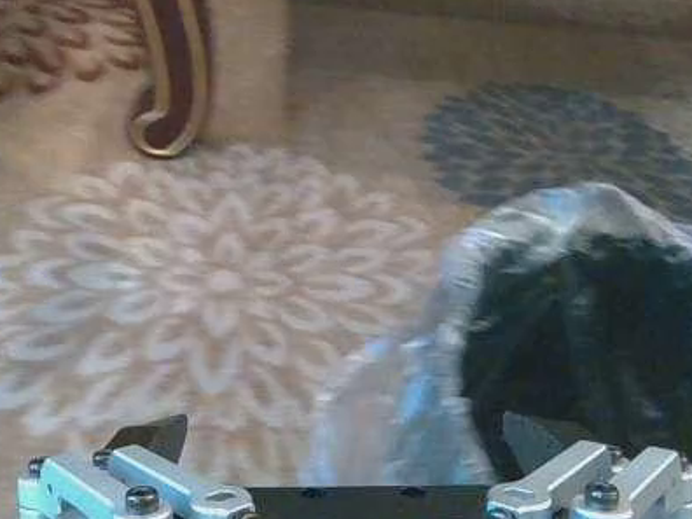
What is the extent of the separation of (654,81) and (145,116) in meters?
0.780

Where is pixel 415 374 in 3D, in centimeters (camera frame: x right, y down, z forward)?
(2.6, 4.4, 26.4)

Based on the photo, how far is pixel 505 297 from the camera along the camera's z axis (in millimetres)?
350

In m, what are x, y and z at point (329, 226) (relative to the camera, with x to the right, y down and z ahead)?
(-0.018, -0.035, 0.739)

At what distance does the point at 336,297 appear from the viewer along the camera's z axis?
2.180ft

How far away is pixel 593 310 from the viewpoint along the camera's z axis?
0.382 m

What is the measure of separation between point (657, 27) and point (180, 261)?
100.0cm

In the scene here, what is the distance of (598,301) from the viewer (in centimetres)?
37.8

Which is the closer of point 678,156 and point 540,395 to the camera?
point 540,395

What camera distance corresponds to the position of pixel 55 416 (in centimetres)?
52.9

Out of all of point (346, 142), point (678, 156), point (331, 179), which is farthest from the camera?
point (678, 156)

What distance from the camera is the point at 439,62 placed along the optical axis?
1041 millimetres

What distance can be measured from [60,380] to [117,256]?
0.151 meters

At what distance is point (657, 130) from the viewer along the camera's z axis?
0.978 metres

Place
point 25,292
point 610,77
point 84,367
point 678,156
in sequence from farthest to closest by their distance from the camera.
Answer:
1. point 610,77
2. point 678,156
3. point 25,292
4. point 84,367

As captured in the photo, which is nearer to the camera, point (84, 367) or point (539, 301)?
point (539, 301)

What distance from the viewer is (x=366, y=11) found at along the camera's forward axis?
1.138 meters

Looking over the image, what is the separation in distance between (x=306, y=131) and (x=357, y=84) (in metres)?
0.147

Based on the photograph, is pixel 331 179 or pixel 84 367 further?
pixel 331 179

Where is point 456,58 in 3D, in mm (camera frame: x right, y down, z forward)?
(167, -305, 1058)

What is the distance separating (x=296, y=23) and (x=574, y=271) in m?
0.824

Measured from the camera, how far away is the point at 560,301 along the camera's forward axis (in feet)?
1.233

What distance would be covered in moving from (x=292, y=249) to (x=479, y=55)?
0.546 metres
